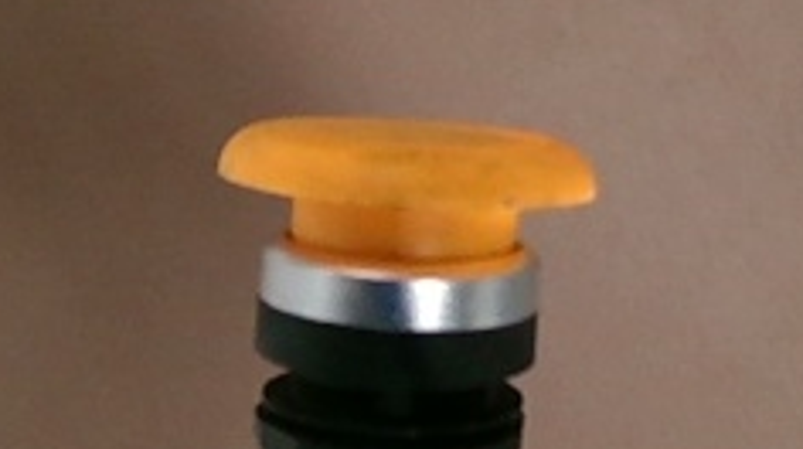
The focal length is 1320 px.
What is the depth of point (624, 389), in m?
0.475
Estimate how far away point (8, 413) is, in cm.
47.1
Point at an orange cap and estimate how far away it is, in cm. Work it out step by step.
Location: (382, 188)
Edge pixels: (224, 180), (574, 205)
Apparent size = √((574 − 224)² + (205 − 180)²) = 351 px
Actual size ≈ 3.9 cm
Distance from the camera = focal length × actual size / apparent size = 1320 × 3.9 / 351 = 14.7 cm
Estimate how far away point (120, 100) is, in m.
0.464
